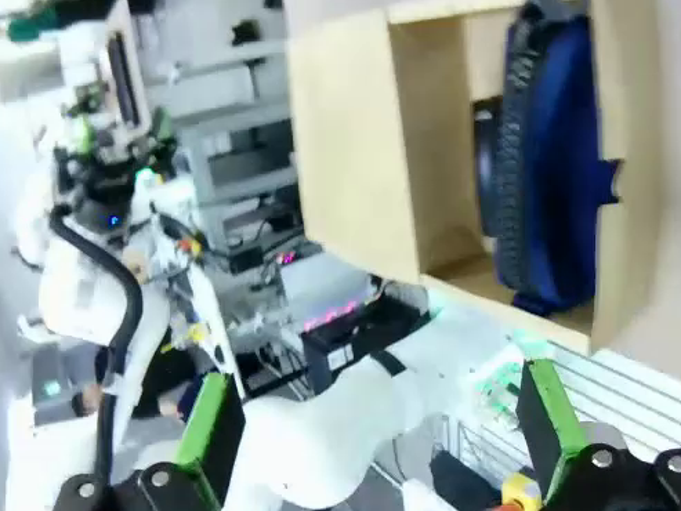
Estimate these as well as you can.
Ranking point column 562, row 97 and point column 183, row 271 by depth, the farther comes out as point column 183, row 271.
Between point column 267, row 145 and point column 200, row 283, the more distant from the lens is point column 267, row 145.
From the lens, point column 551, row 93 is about 0.9 feet away.
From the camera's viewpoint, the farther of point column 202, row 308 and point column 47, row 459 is point column 202, row 308.
